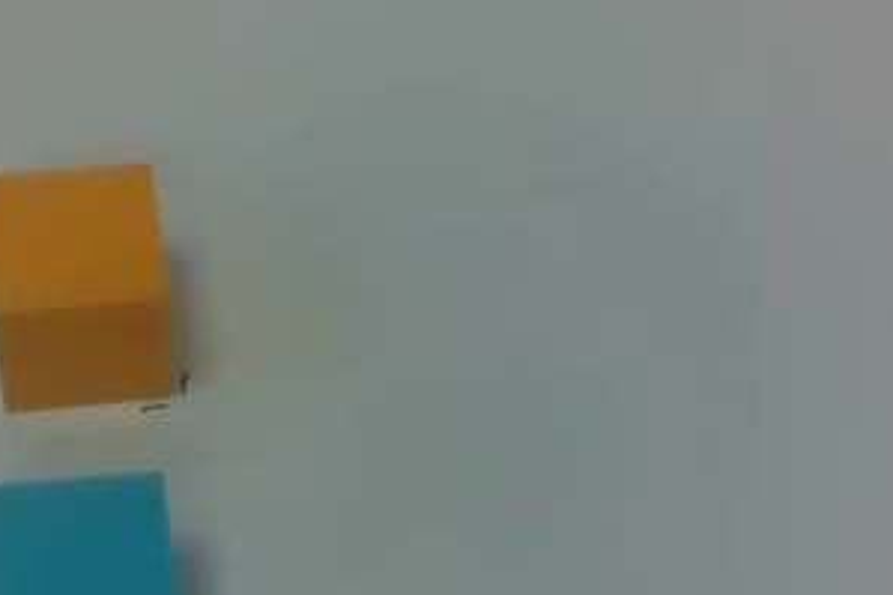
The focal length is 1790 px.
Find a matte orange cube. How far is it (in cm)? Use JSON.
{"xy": [76, 249], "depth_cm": 40.2}
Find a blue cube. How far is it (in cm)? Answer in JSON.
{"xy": [76, 587], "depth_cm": 35.7}
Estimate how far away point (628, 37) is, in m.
0.504
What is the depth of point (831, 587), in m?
0.406
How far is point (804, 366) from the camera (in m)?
0.441
